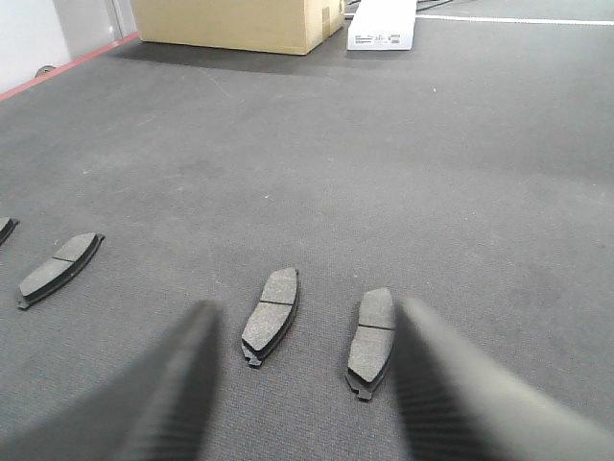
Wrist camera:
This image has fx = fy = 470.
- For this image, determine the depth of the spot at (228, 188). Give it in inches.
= 24
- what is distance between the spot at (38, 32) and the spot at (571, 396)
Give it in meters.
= 1.18
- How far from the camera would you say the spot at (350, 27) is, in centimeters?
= 104
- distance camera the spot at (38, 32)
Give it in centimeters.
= 105
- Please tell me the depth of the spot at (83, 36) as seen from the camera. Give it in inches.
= 46
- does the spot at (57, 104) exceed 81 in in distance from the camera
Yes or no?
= no
